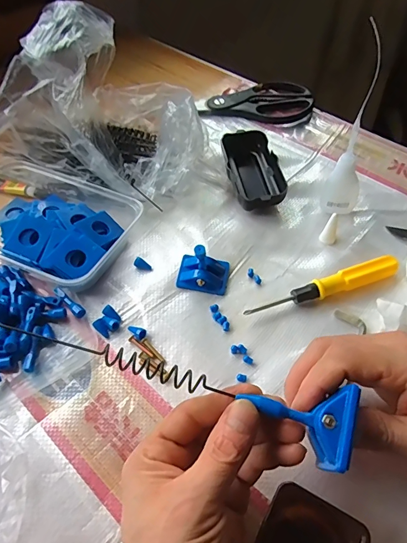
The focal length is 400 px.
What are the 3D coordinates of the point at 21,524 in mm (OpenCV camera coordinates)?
(-114, 159, 251)

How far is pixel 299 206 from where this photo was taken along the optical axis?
421 millimetres

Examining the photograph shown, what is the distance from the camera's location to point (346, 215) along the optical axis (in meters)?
0.405

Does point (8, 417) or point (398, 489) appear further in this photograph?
point (8, 417)

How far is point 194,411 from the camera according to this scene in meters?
0.229

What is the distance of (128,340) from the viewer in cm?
33.0

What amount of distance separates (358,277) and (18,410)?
294mm

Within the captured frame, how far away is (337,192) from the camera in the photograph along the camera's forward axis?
0.391 m

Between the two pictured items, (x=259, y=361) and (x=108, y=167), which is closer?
(x=259, y=361)

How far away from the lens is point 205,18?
148.4cm

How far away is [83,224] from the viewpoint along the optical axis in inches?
14.72

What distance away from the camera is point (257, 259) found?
1.240 ft

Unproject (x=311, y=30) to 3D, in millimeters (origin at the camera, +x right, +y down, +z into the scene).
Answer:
(431, -955, 1588)

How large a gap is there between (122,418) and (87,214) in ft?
0.665

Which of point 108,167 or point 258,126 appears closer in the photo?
point 108,167

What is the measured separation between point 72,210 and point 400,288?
1.044 feet

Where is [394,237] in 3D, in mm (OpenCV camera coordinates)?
(185, -33, 387)

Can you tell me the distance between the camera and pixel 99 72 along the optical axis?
0.492 meters

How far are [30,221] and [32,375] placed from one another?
0.143 meters

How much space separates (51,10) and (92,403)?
371mm

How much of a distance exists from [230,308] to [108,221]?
147 millimetres

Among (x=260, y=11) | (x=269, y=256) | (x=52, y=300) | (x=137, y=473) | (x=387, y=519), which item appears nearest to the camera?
(x=137, y=473)

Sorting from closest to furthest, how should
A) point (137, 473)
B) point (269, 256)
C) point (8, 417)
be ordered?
point (137, 473)
point (8, 417)
point (269, 256)
